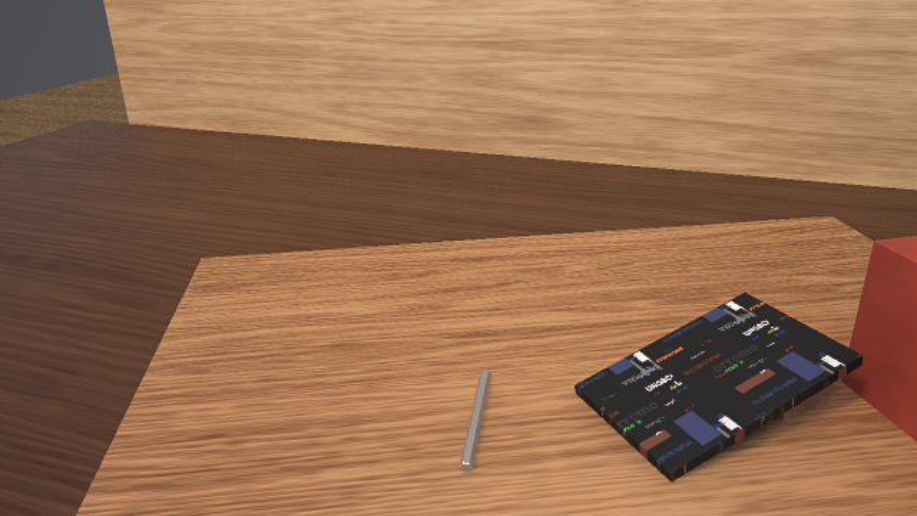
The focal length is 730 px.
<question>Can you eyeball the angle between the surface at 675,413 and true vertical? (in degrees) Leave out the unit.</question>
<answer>76</answer>
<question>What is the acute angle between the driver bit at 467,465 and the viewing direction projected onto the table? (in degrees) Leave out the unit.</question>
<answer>9</answer>
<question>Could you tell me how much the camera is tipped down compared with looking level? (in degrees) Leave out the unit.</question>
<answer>24</answer>
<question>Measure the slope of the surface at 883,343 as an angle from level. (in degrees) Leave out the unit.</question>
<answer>90</answer>
